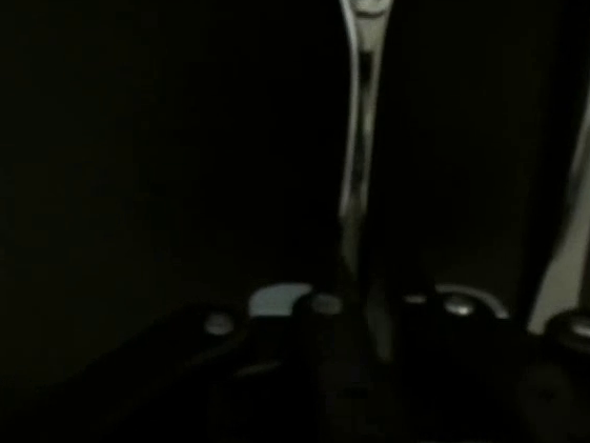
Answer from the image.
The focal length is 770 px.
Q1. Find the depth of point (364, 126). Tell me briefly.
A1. 161 mm, roughly.

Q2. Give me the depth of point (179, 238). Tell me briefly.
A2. Somewhere near 170 mm.

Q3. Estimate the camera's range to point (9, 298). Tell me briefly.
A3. Its depth is about 171 mm.

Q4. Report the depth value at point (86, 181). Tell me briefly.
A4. I'd say 164 mm.

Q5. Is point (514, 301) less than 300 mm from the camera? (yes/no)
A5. yes

